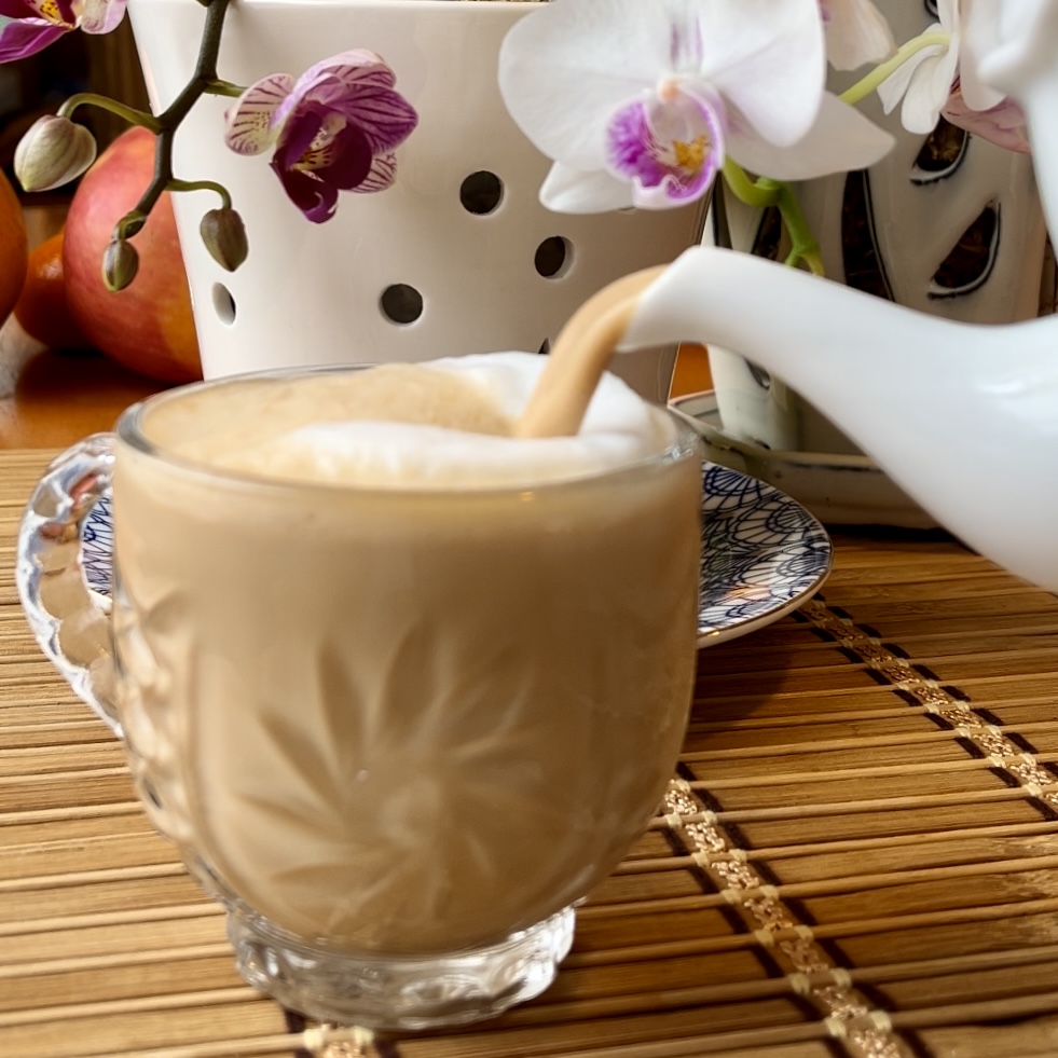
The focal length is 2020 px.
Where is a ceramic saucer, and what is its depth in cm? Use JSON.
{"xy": [734, 554], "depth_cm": 42.0}
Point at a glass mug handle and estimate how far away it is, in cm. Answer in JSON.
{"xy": [63, 574], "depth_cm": 34.0}
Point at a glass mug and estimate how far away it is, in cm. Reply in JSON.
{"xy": [379, 698], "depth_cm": 28.4}
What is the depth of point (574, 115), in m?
0.343
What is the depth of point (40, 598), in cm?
33.9
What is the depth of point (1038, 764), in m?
0.367
